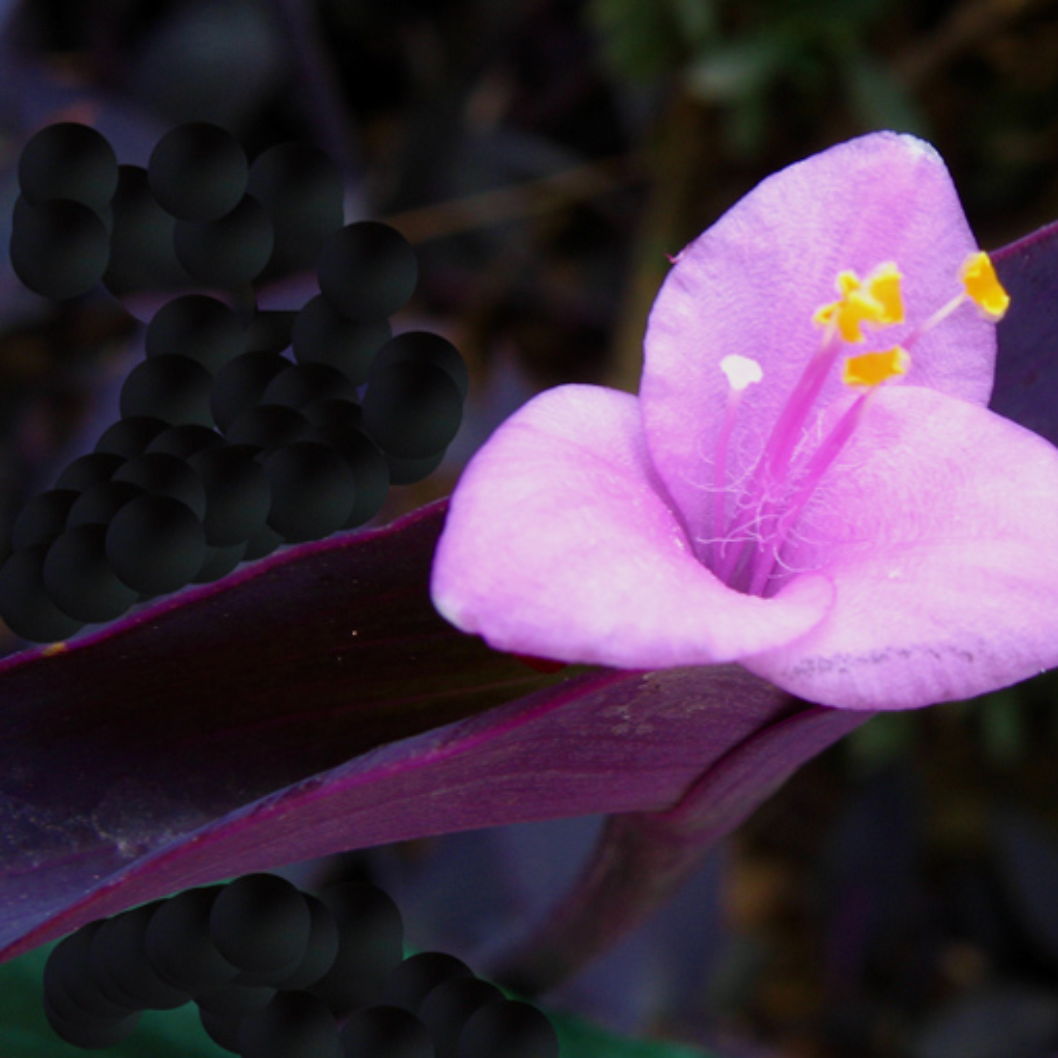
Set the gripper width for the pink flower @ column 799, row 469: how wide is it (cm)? My estimate is 2.4cm.
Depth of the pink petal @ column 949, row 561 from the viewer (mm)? About 71mm from the camera.
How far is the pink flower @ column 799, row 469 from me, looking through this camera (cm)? The camera is 8.2cm from the pink flower @ column 799, row 469.
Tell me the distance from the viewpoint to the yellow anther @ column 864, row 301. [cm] Approximately 7.6cm.
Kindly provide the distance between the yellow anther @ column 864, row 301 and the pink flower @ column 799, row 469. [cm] Around 0.9cm, point to point.
